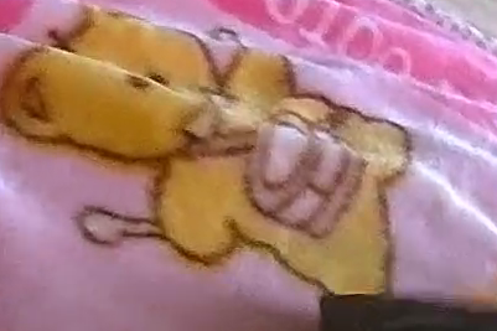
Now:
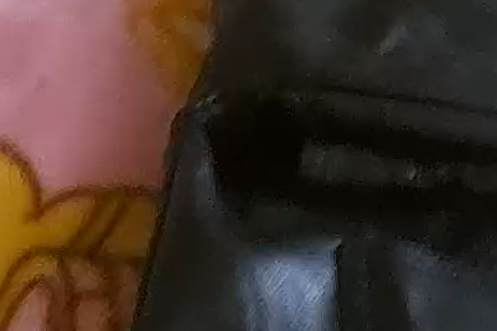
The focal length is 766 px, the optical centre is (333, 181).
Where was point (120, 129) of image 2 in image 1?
out of view
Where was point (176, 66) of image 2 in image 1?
out of view
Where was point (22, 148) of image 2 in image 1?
out of view
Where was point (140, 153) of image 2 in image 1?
out of view
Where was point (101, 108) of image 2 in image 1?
out of view
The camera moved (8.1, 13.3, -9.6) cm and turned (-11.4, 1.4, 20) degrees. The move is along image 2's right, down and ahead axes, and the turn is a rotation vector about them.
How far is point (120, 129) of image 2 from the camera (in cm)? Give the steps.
Same point in image 1: out of view, so can't triangulate
Estimated depth ≈ 28.1 cm
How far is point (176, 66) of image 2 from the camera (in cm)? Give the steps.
Same point in image 1: out of view, so can't triangulate
Estimated depth ≈ 31.5 cm
